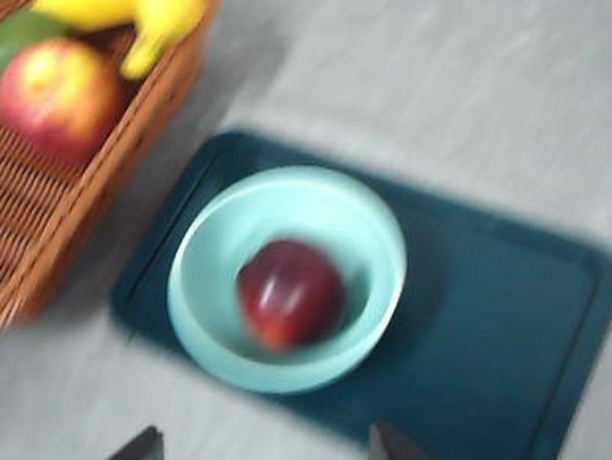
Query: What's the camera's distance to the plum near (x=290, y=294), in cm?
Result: 36.0 centimetres.
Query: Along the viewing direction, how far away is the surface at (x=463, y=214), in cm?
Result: 43.0 centimetres.
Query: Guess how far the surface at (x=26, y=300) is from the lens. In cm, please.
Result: 38.7 centimetres.
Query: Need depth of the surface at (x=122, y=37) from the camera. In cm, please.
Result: 51.1 centimetres.
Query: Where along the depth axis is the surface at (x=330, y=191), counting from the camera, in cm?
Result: 39.1 centimetres.
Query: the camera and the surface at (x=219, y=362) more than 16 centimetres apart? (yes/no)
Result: Yes.
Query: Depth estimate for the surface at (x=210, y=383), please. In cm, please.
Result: 40.7 centimetres.
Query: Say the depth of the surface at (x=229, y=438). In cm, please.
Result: 39.0 centimetres.
